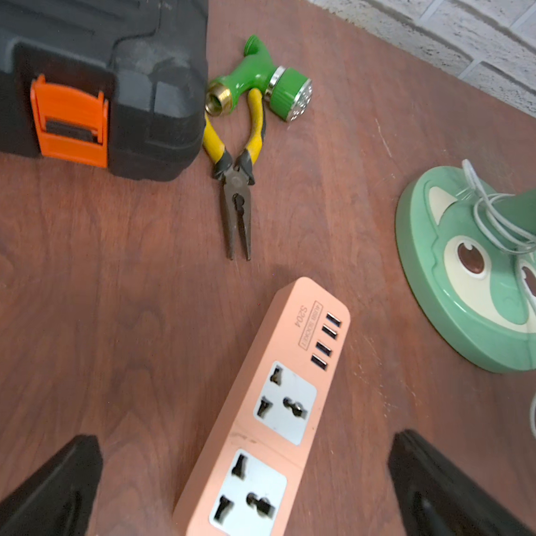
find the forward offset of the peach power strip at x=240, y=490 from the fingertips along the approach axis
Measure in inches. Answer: 1.2
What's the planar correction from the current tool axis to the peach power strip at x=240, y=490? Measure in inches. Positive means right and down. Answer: [-0.2, 3.2]
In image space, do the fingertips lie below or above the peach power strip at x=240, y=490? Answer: above
